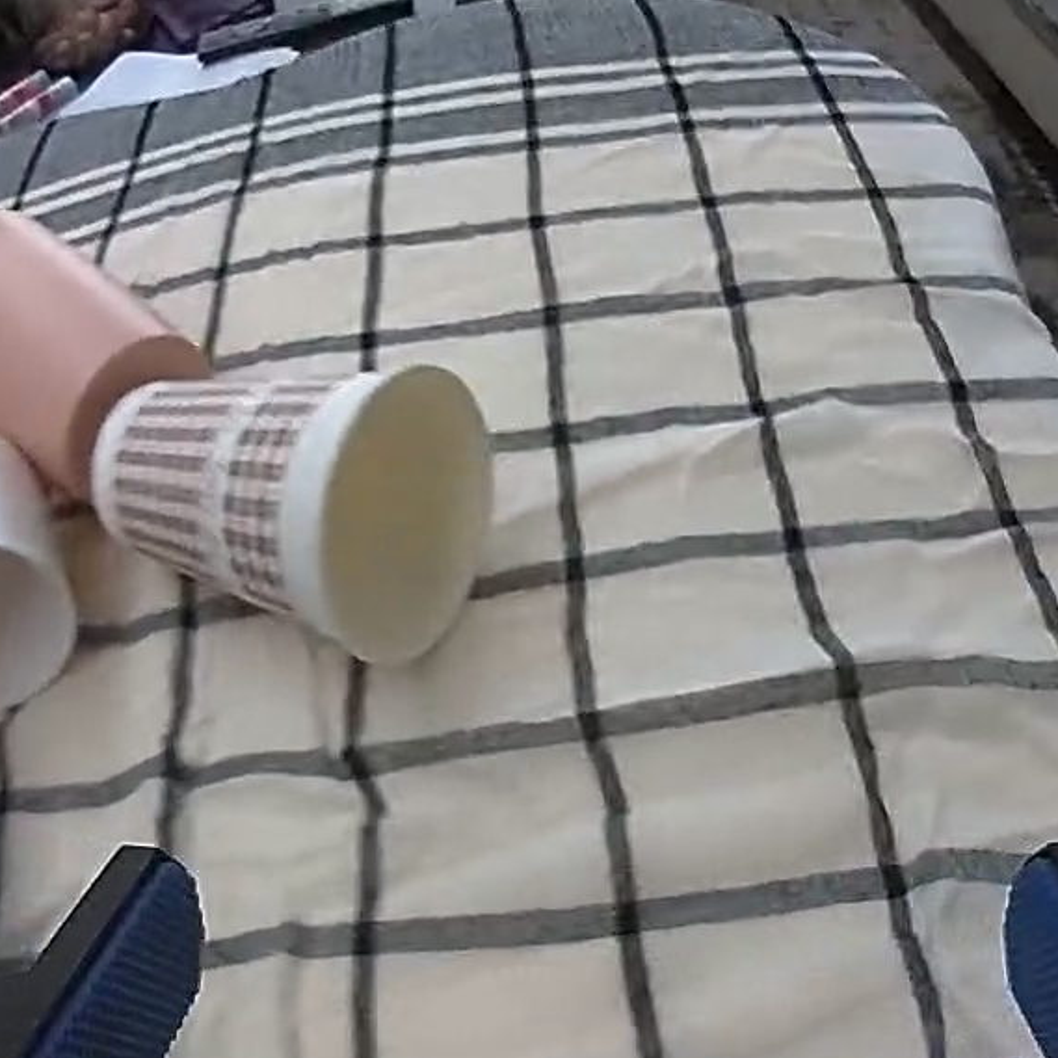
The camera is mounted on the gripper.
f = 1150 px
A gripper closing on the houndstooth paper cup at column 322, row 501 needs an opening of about 58 millimetres.
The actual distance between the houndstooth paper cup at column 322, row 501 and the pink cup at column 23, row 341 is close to 138 millimetres.
